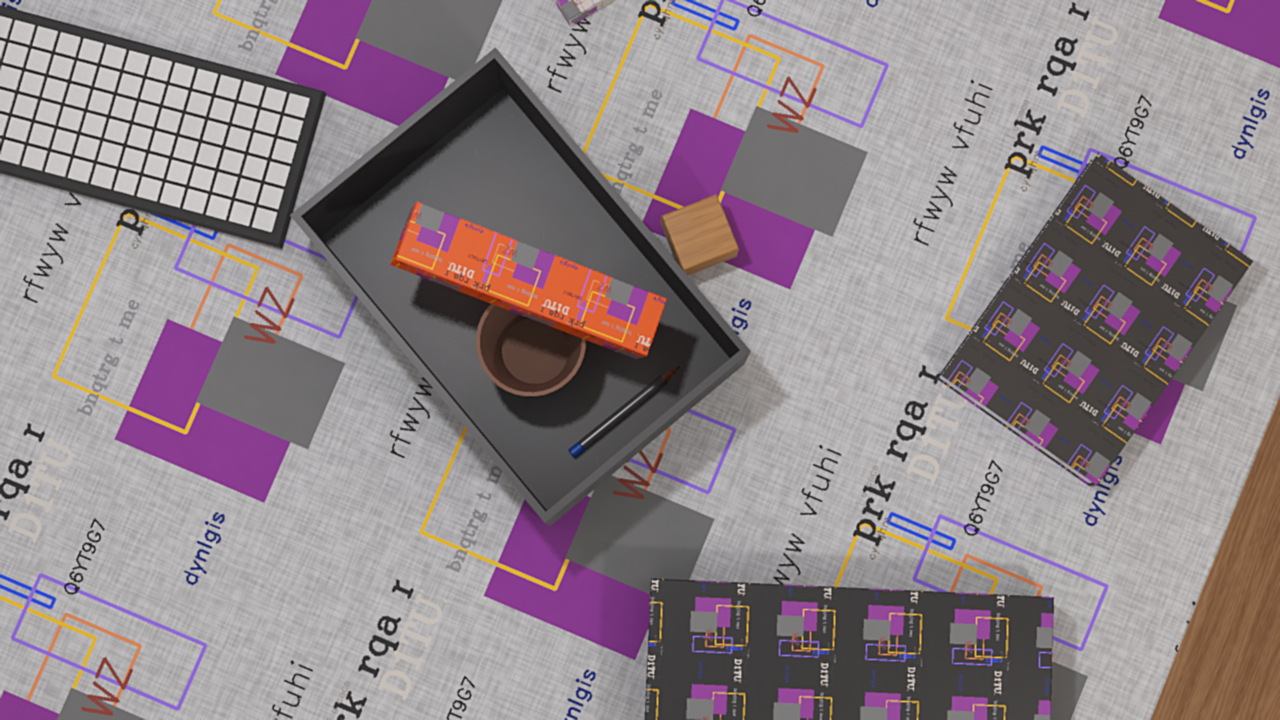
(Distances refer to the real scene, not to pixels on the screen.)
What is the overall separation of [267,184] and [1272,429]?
141.3cm

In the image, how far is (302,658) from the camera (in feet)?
6.250

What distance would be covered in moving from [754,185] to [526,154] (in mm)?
184

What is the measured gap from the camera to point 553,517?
5.975ft

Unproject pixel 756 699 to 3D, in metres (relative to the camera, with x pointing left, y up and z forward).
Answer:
(-0.089, -0.259, 1.847)

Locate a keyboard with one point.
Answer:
[152,127]

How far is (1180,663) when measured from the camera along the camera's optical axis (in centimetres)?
282.8

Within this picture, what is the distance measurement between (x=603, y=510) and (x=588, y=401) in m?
0.087

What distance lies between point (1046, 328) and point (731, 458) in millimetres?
268

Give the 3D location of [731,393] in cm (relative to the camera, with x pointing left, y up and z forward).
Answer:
(-7.3, -2.7, 192.3)

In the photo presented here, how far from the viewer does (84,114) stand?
192.8 cm

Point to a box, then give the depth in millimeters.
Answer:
(528,281), 1794 millimeters

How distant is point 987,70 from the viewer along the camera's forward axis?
194.6 centimetres

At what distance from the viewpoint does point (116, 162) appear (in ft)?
6.305

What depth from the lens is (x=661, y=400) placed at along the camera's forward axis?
1.920 m

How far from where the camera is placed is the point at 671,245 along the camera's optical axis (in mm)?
1903
